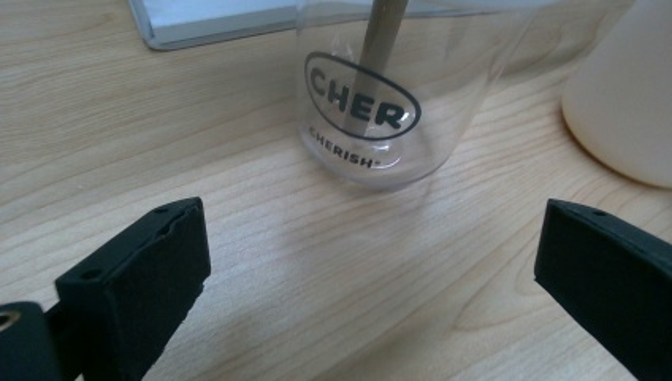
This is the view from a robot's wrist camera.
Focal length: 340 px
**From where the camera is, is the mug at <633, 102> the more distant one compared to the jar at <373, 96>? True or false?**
True.

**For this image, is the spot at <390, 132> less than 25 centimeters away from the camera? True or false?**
True.

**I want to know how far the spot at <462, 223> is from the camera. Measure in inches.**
5.7 inches.

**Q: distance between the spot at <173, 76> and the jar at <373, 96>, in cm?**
11.7 centimeters.

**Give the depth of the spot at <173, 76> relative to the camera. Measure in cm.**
17.1 centimeters.

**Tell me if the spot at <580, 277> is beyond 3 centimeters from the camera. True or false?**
True.

